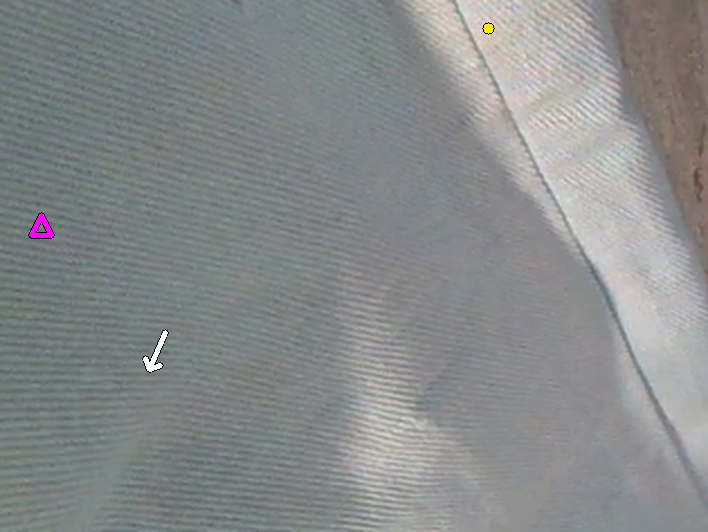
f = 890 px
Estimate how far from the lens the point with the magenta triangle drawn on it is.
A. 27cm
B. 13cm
B

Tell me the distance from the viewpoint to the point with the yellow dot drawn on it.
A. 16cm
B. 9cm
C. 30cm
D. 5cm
A

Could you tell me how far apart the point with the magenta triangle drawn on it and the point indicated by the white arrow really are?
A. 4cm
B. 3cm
B

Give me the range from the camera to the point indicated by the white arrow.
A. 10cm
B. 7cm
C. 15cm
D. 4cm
C

